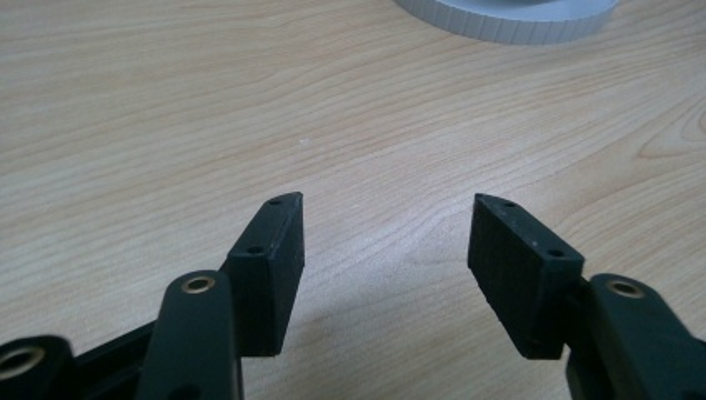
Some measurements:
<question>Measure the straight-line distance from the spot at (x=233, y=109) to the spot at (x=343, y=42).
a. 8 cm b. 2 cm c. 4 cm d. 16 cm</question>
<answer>a</answer>
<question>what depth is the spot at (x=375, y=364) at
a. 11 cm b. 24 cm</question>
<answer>a</answer>
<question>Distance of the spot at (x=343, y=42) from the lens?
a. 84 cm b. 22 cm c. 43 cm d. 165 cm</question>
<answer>b</answer>
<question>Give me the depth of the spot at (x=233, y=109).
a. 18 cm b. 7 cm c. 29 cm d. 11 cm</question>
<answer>a</answer>
